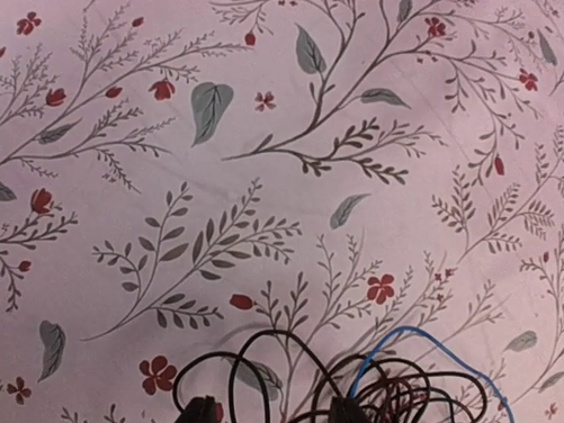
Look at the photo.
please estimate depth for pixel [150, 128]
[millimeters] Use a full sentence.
Pixel [150, 128] appears at a camera distance of 166 millimeters.

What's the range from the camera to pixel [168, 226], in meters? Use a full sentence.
From where the picture was taken, pixel [168, 226] is about 0.158 meters away.

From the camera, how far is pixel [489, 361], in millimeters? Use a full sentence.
Relative to the camera, pixel [489, 361] sits at a depth of 168 millimeters.

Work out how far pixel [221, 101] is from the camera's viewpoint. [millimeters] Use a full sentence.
From where the picture was taken, pixel [221, 101] is about 174 millimeters away.

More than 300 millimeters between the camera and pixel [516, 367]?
no

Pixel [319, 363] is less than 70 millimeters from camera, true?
no

